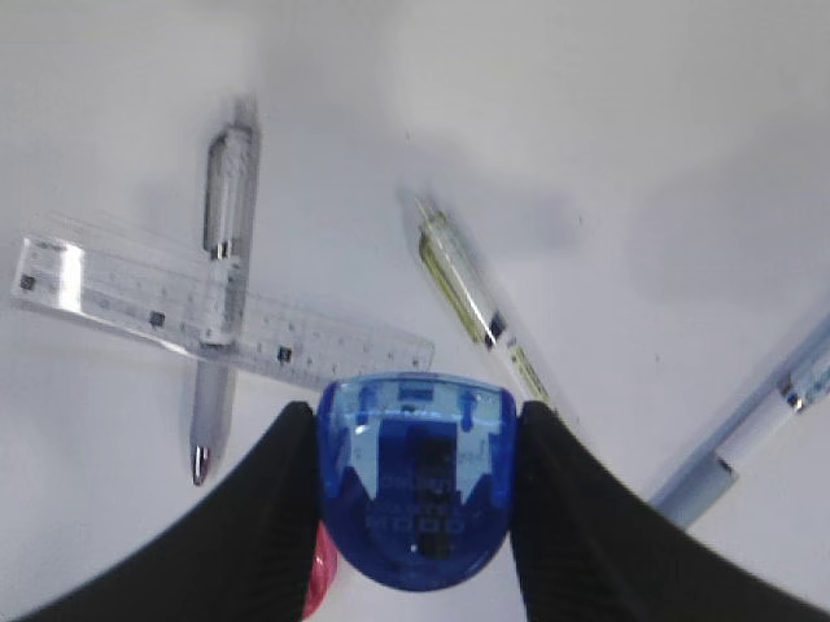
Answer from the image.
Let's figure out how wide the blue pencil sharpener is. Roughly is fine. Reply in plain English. About 0.03 m across.
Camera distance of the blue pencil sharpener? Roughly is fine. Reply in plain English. 0.11 m.
